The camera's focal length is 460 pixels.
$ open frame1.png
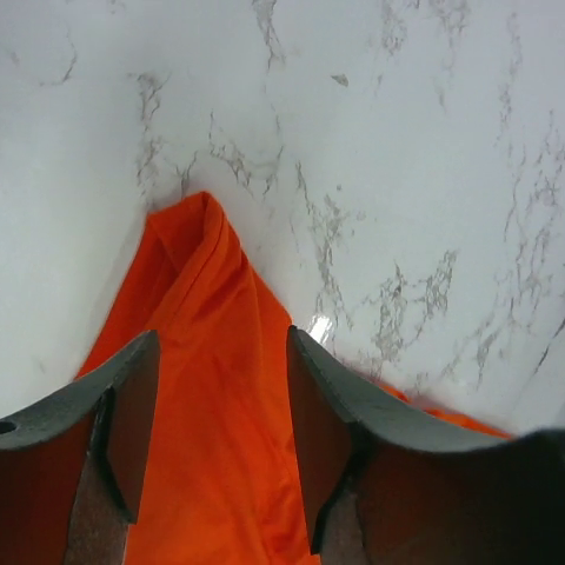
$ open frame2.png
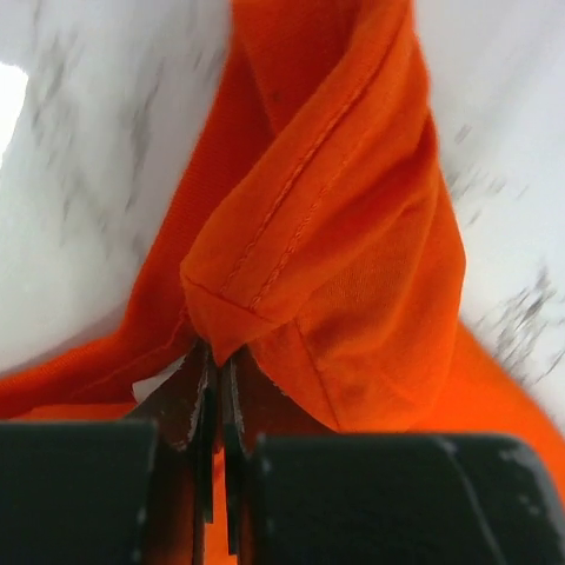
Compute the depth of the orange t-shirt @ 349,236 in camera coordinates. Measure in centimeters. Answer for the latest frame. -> 13.1 centimeters
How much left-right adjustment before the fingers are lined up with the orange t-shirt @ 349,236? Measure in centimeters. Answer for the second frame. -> 3.7 centimeters to the right
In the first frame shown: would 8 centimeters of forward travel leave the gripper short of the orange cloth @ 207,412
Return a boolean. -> false
